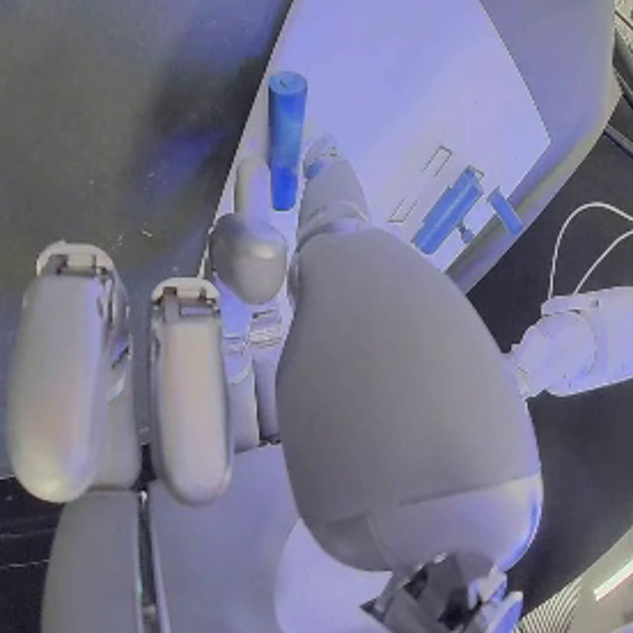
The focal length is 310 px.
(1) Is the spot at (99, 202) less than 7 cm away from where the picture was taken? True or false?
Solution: False.
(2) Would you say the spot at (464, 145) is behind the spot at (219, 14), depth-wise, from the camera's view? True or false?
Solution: True.
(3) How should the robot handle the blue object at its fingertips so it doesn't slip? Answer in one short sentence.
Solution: Pinch it firmly between the thumb and finger, and keep it steady while moving it.
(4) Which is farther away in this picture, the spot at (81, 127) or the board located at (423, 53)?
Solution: board located at (423, 53)
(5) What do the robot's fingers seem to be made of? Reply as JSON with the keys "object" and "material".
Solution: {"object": "robot fingers", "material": "hard plastic or metal"}
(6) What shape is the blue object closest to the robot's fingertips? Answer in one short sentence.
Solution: It is a long, thin cylinder.
